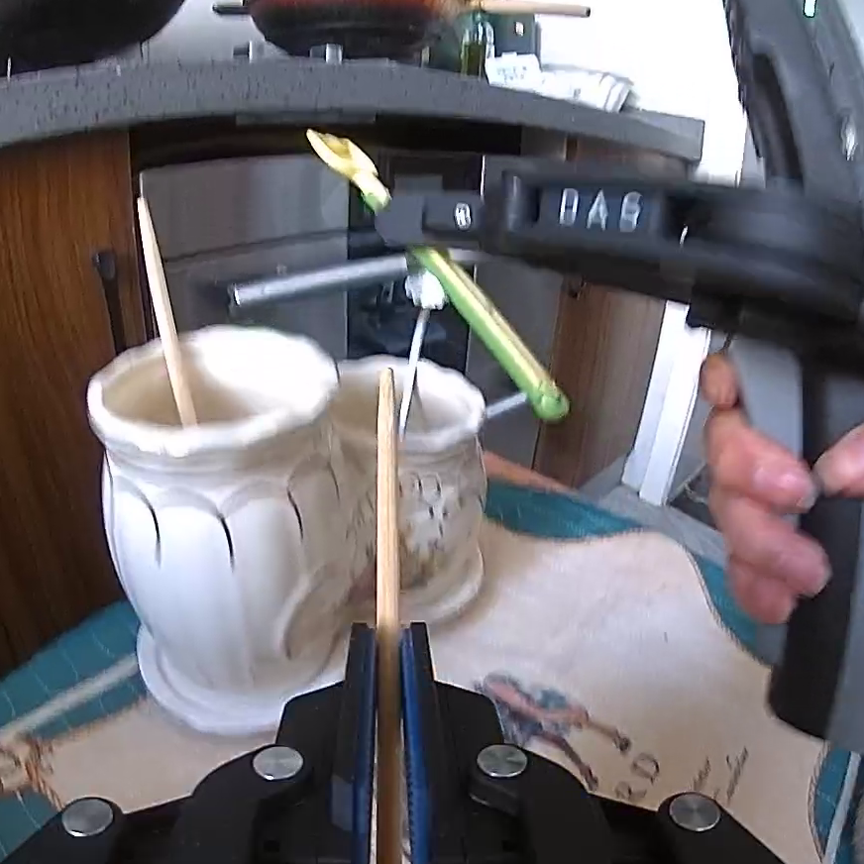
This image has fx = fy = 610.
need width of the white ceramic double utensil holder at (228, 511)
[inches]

3.3 inches.

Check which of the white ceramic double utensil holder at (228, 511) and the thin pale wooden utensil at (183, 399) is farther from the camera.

The thin pale wooden utensil.

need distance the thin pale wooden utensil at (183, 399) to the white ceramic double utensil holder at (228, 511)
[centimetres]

6.1 centimetres.

